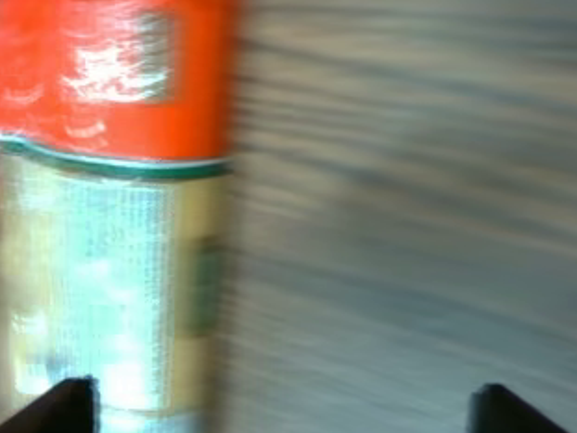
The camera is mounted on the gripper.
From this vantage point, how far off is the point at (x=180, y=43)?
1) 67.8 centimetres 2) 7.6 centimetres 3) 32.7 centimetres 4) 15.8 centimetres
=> 4) 15.8 centimetres
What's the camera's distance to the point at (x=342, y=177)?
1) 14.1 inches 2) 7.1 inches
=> 2) 7.1 inches
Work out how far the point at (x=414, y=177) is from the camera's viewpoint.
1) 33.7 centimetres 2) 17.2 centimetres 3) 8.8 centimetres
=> 2) 17.2 centimetres
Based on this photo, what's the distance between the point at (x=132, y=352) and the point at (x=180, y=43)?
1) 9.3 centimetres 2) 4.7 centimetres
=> 1) 9.3 centimetres
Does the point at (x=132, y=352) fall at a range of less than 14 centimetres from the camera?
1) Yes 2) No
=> 2) No
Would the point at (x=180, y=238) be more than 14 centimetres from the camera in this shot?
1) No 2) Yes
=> 2) Yes
